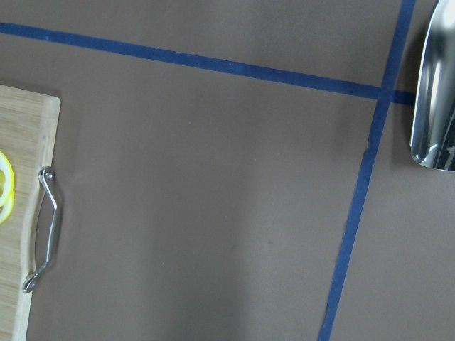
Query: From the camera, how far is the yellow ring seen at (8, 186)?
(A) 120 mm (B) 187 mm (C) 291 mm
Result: C
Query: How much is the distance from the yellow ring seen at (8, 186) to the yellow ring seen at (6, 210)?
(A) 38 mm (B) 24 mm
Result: B
